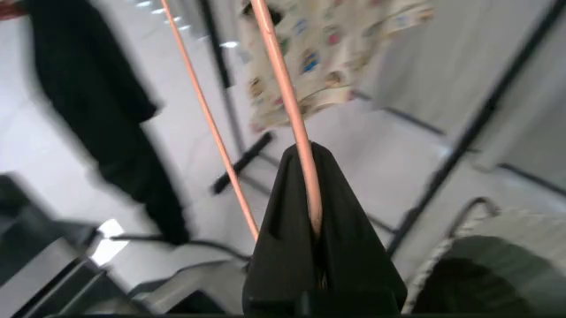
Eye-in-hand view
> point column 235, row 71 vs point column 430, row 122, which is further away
point column 235, row 71
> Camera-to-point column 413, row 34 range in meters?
1.16
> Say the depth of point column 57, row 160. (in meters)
1.44
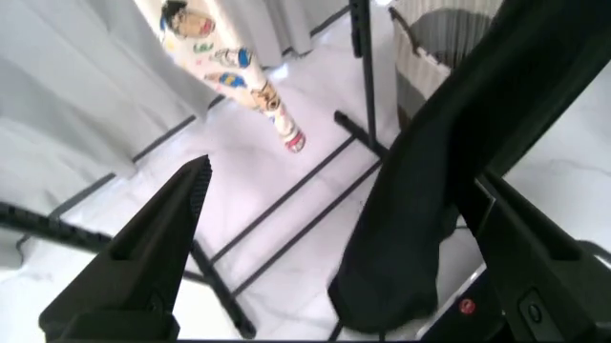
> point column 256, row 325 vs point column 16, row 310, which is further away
point column 16, row 310
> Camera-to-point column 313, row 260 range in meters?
0.99
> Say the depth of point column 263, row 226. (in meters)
1.07
